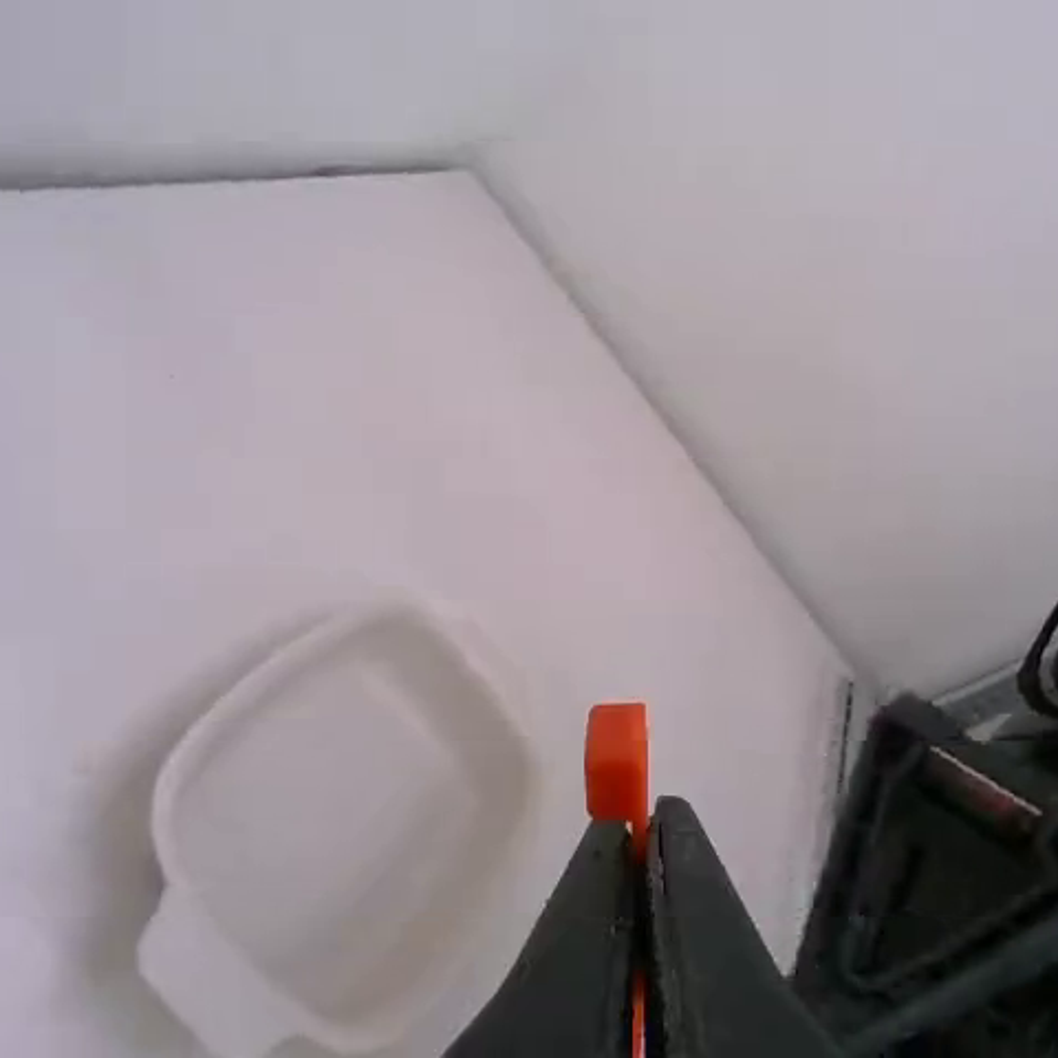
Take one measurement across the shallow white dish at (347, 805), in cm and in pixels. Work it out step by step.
Physical size ≈ 15.0 cm
Opposite edges: (198, 723), (475, 949)
Apparent size = √((475 − 198)² + (949 − 723)²) = 357 px
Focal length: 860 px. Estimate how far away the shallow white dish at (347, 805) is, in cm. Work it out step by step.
Depth = focal length × physical size ÷ apparent size = 860 × 15.0 ÷ 357 = 36.1 cm
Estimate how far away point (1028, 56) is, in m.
0.73
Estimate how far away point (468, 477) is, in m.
0.60
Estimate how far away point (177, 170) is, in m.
0.53
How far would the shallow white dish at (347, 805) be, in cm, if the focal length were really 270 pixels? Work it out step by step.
Depth = focal length × physical size ÷ apparent size = 270 × 15.0 ÷ 357 = 11.3 cm
